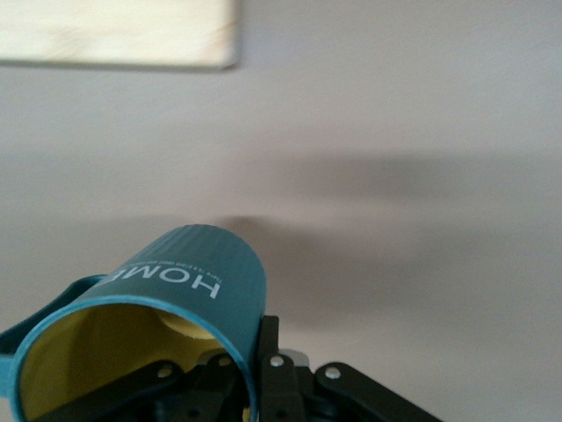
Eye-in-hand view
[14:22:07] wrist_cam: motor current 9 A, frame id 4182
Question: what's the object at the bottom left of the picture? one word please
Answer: mug

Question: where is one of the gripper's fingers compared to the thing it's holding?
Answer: inside the mug

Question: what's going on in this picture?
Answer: a black gripper is holding a teal mug with a yellow inside over a plain pale surface, with the corner of a light wooden-looking panel at the top left.

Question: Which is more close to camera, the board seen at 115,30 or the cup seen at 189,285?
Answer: the cup

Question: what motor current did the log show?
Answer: 9 A

